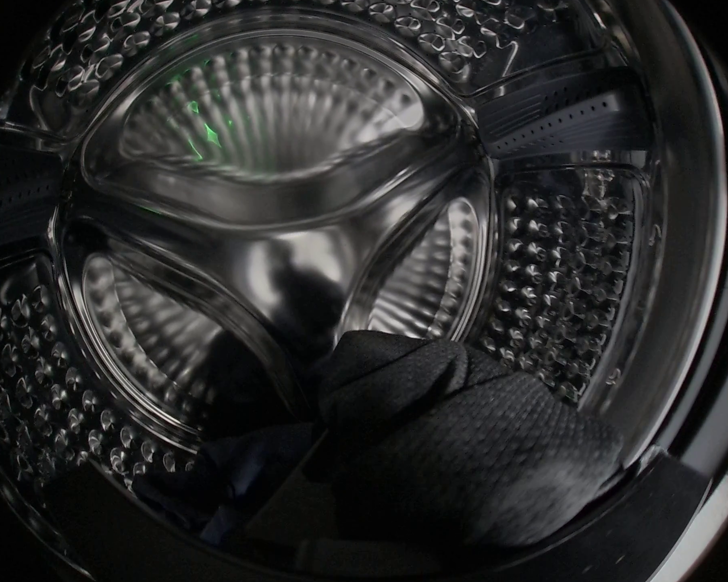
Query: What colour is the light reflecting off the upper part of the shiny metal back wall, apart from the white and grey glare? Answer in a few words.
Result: Bright green
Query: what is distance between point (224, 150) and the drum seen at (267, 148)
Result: 3.2cm
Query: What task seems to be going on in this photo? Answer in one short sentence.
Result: Laundry is being loaded into or taken out of a washing machine.
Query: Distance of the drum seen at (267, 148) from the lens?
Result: 12.7cm
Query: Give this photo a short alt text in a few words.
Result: Dark fabric inside a metal drum
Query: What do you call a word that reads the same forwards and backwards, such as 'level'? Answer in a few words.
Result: A palindrome
